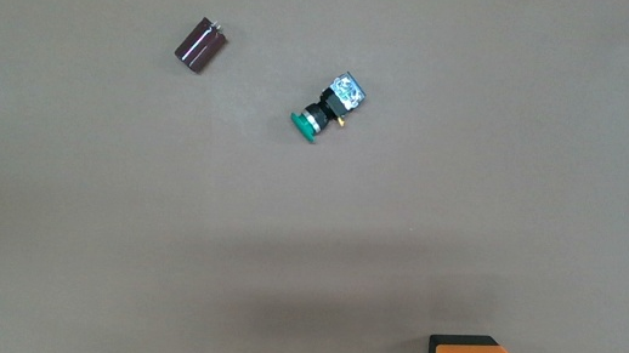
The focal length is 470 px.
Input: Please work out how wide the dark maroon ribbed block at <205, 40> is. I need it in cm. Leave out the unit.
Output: 3.2
